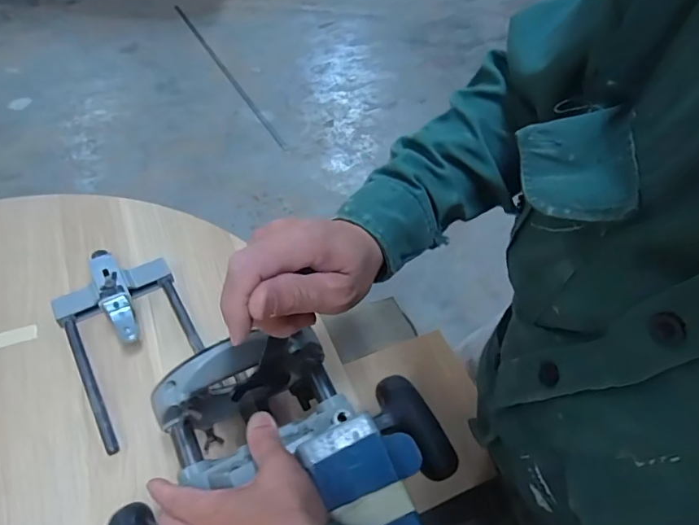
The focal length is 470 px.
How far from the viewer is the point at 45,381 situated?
503 millimetres

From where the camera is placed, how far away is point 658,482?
21.0 cm

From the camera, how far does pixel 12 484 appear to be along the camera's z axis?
44.1 centimetres

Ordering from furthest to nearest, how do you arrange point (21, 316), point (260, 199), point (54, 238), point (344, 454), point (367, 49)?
point (367, 49)
point (260, 199)
point (54, 238)
point (21, 316)
point (344, 454)

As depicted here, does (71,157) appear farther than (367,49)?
No

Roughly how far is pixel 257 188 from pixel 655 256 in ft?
5.75

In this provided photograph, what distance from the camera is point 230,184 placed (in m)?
1.88

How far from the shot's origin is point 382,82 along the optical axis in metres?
2.44

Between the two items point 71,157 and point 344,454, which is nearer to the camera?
point 344,454

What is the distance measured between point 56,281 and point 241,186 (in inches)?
52.69

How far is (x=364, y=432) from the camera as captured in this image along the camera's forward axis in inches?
13.59

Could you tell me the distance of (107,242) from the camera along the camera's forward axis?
0.62m

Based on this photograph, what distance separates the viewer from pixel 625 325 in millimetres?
236

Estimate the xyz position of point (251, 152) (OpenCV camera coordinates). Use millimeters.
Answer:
(-417, -467, 2007)

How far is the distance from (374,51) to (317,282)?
2584 mm

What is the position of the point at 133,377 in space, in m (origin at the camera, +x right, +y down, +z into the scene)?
(-0.233, 0.124, 0.499)

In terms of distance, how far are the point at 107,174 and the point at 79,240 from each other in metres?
1.44

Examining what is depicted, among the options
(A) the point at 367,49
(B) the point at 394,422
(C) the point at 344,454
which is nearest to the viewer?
(C) the point at 344,454

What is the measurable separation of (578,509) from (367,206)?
0.719ft

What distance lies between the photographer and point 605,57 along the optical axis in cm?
27.8

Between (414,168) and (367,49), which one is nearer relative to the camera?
(414,168)

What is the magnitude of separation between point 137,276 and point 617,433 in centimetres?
51.2

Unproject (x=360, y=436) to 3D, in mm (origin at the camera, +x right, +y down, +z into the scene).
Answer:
(8, 128, 343)
